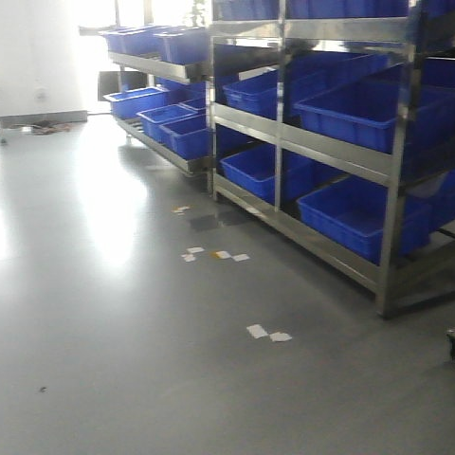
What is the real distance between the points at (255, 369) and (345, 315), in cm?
44.2
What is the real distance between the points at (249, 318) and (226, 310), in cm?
9.4
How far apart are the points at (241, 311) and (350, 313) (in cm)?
39.4
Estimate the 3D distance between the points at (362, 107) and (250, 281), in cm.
87.0
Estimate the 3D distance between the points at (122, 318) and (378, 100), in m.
1.311
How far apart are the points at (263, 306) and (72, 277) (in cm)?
82.3
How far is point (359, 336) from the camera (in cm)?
156.9
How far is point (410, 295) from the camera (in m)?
1.767
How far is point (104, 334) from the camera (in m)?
1.596
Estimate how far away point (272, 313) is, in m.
1.701
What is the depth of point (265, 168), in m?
2.635
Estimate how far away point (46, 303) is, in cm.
177.7
